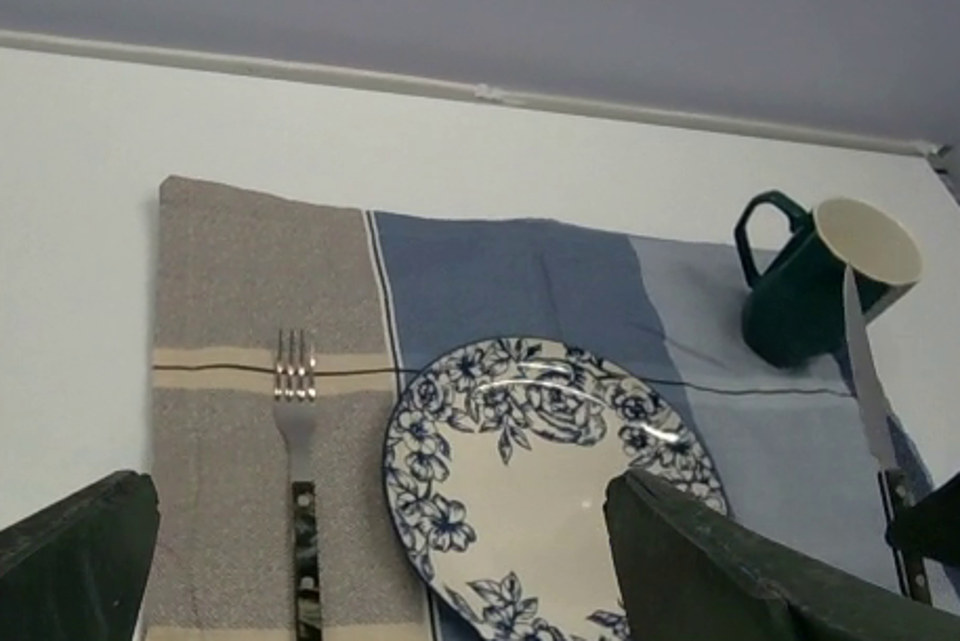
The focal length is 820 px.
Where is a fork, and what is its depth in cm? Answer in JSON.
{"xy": [293, 366], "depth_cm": 50.0}
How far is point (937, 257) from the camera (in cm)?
75.7
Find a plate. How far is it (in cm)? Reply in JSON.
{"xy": [513, 433], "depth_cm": 51.0}
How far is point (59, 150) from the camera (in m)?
0.56
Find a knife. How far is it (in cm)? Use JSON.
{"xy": [895, 488], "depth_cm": 43.5}
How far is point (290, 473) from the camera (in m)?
0.46
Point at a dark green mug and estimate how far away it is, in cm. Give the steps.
Location: (792, 309)
Opposite edges: (746, 279), (919, 279)
Apparent size = 919 − 746 = 173 px
True size ≈ 11.5 cm
Depth = focal length × true size ÷ apparent size = 820 × 11.5 ÷ 173 = 54.5 cm
